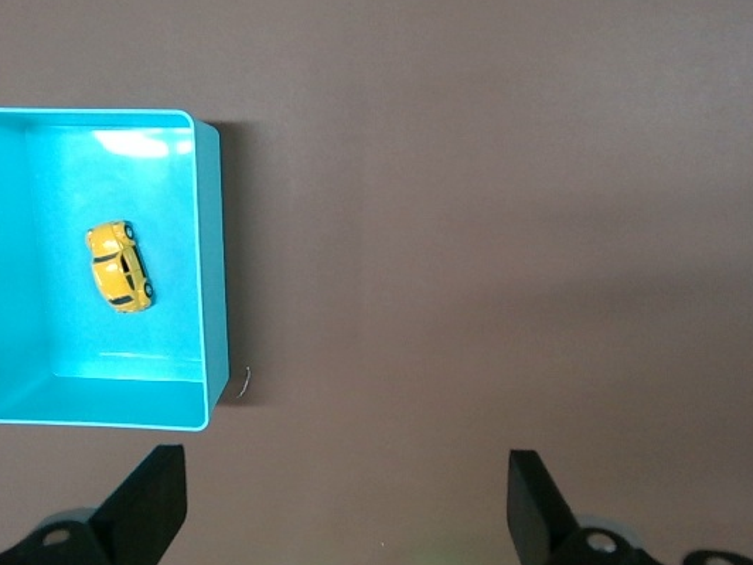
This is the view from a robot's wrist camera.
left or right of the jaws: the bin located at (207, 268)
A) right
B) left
B
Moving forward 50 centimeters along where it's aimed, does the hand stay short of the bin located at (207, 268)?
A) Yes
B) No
B
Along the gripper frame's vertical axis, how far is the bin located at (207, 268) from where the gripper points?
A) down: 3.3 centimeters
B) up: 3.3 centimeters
B
